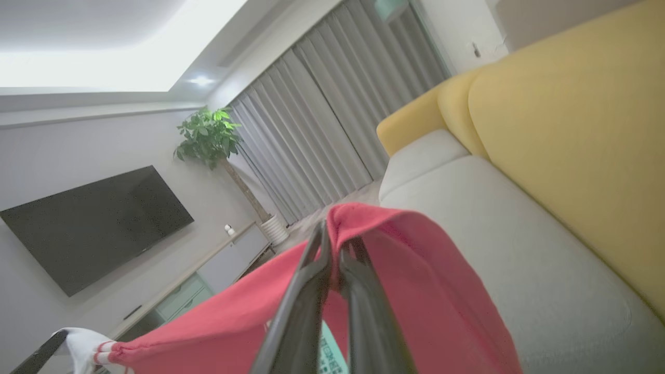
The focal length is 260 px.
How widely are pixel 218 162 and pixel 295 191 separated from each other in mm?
1211

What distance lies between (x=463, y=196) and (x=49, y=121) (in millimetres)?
3146

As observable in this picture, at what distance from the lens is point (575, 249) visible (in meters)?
0.474

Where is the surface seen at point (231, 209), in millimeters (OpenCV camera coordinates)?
(-1364, 29, 3451)

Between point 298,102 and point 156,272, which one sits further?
point 298,102

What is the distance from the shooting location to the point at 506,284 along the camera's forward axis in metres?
0.477

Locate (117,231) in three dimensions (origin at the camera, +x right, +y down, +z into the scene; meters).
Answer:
(-1.827, 0.204, 2.125)

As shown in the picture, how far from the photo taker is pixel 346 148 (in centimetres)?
365.9

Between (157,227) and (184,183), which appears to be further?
(184,183)

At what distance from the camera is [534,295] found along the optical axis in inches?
17.07

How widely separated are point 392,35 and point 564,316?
3477mm

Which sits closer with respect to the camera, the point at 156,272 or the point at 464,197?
the point at 464,197

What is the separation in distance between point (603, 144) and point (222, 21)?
10.729 feet

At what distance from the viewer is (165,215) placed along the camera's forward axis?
2548 millimetres

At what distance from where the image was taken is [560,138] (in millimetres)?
458

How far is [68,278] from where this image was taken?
5.690 feet

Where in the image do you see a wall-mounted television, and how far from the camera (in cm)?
(94, 224), 200.1 cm

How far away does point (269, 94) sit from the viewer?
3.653 meters
